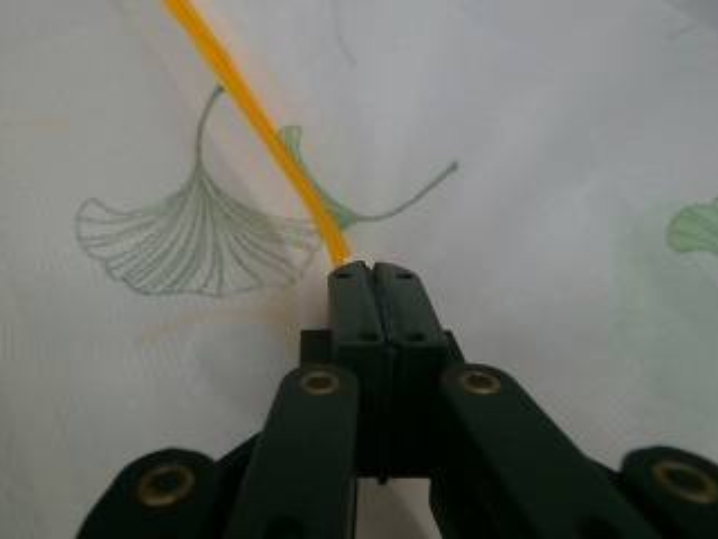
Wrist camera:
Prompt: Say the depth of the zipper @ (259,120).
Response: 0.154 metres.

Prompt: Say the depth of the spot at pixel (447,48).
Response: 0.165 metres.

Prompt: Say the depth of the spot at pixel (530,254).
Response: 0.144 metres.

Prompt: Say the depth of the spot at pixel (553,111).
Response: 0.158 metres.

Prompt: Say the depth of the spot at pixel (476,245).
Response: 0.144 metres.

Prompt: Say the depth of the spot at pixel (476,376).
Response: 0.072 metres.

